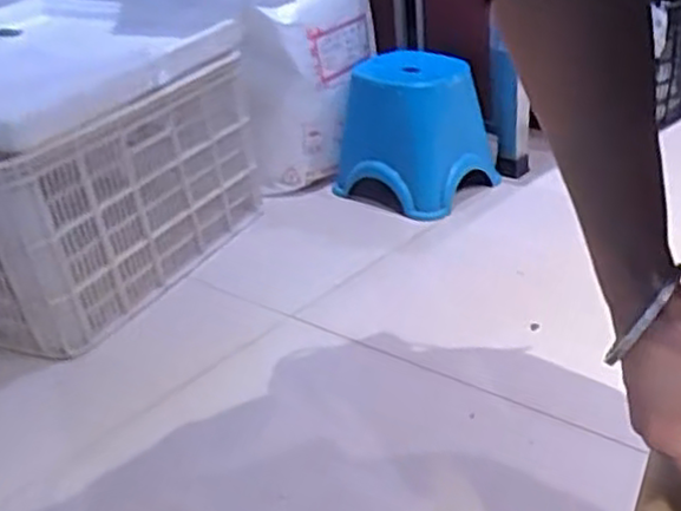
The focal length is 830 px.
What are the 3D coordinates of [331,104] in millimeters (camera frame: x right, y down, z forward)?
(-8, -290, 1737)

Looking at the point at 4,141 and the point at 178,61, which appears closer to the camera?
the point at 4,141

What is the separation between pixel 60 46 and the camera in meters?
1.53

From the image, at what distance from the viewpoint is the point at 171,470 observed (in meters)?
1.04

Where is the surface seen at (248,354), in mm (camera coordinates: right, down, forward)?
(-132, 151, 1275)

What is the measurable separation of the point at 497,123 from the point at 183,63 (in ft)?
2.03

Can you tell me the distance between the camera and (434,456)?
1.03 metres

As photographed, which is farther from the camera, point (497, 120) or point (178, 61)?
point (497, 120)

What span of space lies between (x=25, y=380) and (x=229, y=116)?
557 mm

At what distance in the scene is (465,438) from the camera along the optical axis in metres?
1.06

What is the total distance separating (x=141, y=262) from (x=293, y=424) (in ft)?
1.42

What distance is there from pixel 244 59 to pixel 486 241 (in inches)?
21.48

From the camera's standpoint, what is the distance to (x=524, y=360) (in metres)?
1.17

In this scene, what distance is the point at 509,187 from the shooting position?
1.72m

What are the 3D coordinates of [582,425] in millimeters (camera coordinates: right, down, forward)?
(317, 222, 1040)

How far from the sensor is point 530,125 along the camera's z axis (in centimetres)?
174.5

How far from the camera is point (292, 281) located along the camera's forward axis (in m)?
1.64

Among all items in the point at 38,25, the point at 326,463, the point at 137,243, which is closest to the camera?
the point at 326,463

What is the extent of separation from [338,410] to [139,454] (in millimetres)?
253

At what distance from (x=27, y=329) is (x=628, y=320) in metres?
1.06

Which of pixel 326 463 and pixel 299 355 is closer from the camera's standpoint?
pixel 326 463

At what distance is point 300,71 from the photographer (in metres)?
1.66

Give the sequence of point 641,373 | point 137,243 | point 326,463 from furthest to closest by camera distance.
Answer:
1. point 137,243
2. point 326,463
3. point 641,373
